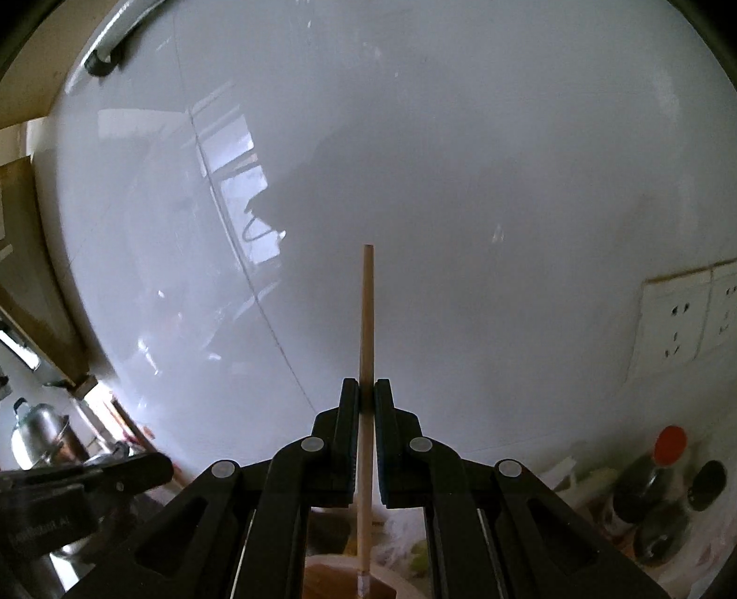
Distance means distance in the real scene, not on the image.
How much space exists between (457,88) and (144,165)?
262mm

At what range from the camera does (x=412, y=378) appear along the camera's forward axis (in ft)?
0.669

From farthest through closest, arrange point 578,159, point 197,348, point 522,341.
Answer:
point 197,348, point 522,341, point 578,159

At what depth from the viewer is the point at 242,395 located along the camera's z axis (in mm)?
257

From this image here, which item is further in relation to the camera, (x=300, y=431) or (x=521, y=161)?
(x=300, y=431)

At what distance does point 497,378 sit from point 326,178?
0.585 ft

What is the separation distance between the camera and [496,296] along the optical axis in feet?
0.553

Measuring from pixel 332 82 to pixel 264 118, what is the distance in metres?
0.050

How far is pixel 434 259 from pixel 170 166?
22.3cm

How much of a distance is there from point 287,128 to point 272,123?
0.042ft

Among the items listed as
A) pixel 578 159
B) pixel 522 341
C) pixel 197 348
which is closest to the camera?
pixel 578 159

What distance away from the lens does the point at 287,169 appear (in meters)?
0.166

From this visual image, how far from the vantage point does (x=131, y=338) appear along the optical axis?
280 mm

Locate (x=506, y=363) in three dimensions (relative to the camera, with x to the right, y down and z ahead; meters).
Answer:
(0.097, 0.044, 0.182)

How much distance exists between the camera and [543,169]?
132 mm

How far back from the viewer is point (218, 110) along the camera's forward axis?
0.156 metres

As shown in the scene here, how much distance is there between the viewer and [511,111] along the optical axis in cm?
12.4

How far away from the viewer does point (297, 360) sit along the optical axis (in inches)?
8.75

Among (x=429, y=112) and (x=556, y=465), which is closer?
(x=429, y=112)

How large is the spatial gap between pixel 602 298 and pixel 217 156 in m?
0.288

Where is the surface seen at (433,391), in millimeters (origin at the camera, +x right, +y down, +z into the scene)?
(49, 68, 204)

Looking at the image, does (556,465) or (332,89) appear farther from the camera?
(556,465)

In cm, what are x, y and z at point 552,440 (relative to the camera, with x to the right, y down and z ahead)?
(16.5, 12.3, 19.6)
